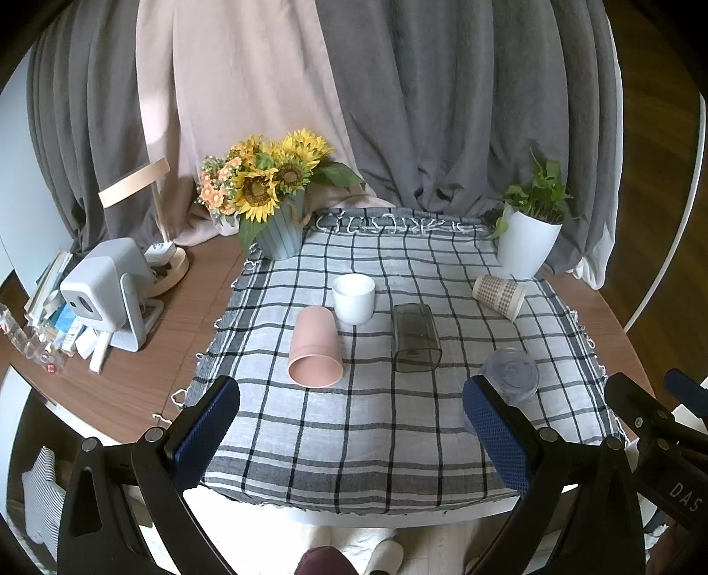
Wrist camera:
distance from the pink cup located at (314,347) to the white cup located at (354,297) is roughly 4.2 inches
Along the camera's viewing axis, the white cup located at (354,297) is 15.9 inches out.
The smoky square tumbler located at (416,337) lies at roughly 16.1 inches from the camera.
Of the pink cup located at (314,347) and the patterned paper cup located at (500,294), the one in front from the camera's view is the pink cup.
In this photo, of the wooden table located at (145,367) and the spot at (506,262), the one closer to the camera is the wooden table located at (145,367).
